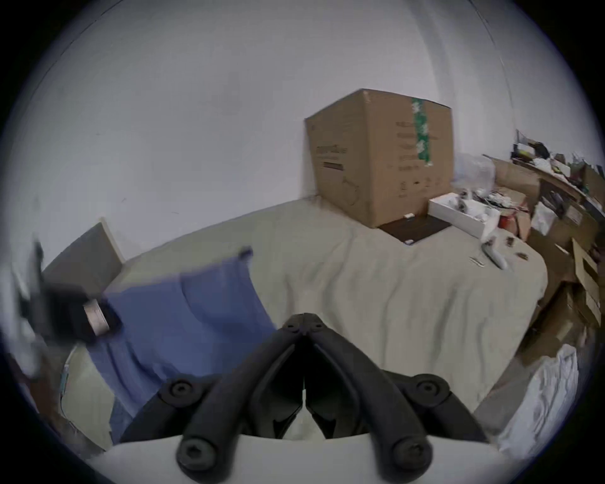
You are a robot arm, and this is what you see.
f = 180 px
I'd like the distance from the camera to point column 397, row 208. About 63 centimeters
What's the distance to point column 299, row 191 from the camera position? About 113 centimeters
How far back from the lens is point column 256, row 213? About 102 centimeters
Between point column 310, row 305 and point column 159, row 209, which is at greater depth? Point column 159, row 209
